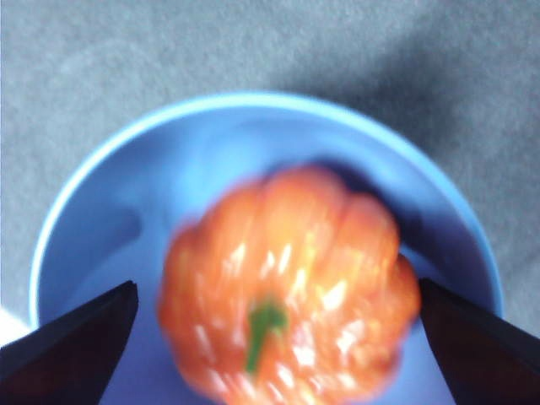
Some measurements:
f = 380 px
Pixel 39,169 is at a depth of 16.8 cm.
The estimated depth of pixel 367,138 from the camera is 10.6 cm.
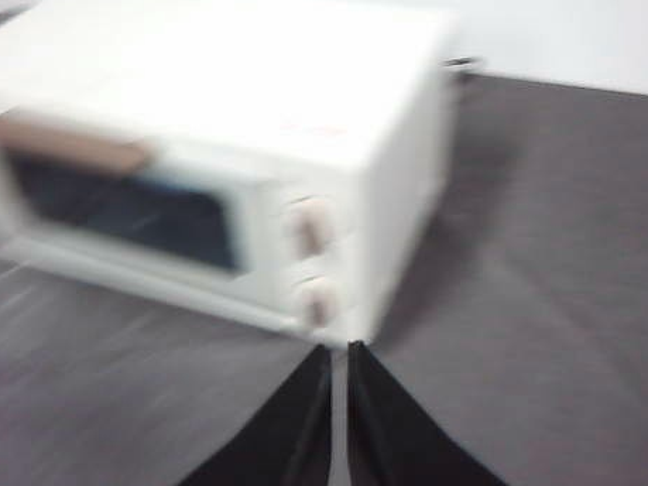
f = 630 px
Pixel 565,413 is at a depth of 46.7 cm.
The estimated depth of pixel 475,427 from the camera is 46.5 cm.
